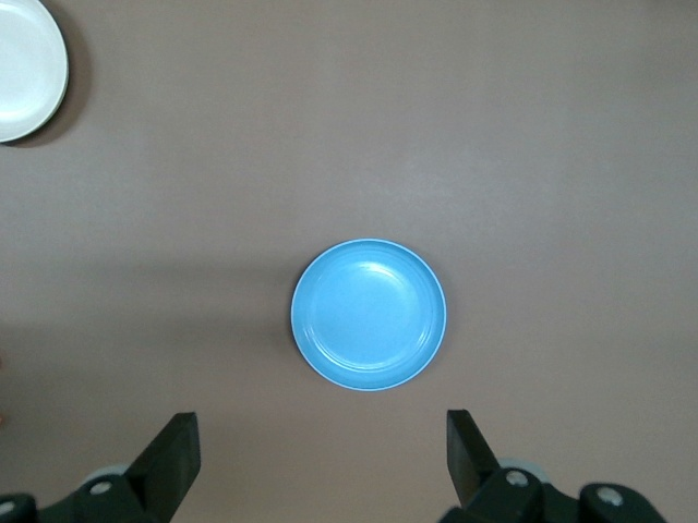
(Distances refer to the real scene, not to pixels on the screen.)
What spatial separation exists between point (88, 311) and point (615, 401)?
72.5cm

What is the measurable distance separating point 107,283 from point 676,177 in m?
0.763

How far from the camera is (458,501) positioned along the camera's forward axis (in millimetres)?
582

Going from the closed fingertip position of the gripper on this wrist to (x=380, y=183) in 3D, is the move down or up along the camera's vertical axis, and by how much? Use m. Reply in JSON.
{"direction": "up", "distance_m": 0.163}

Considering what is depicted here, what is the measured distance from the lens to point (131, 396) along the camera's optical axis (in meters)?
0.574

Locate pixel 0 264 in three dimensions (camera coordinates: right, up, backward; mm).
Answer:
(-470, -1, -560)

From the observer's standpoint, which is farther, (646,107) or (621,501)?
(646,107)

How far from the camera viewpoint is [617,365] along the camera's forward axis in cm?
56.5

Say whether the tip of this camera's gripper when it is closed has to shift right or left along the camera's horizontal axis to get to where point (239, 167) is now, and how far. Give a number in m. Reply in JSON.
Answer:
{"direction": "left", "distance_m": 0.135}

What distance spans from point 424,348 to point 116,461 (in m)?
0.456

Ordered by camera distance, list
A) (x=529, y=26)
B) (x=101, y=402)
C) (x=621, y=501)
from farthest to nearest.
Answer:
(x=101, y=402), (x=529, y=26), (x=621, y=501)

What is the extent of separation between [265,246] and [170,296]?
0.476 feet

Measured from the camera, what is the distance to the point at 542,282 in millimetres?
556

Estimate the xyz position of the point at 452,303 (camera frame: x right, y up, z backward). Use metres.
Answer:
(0.133, -0.053, -0.559)

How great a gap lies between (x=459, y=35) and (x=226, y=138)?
0.326 meters

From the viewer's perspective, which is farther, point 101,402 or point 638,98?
point 101,402

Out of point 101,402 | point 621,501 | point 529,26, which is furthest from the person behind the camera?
point 101,402

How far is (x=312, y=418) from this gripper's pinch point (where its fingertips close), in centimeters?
44.0

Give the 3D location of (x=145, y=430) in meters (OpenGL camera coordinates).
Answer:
(-0.284, -0.232, -0.578)

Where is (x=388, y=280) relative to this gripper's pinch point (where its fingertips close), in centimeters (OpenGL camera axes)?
(6.0, 3.7, -38.6)

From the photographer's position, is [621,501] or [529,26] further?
[529,26]

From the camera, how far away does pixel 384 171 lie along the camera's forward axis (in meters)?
0.547

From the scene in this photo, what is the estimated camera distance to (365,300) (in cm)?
55.3

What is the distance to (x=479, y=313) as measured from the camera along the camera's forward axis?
56.0 cm

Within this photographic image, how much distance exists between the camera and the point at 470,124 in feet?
1.774

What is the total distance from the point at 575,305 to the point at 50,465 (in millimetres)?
753

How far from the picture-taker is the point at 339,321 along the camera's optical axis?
1.820 feet
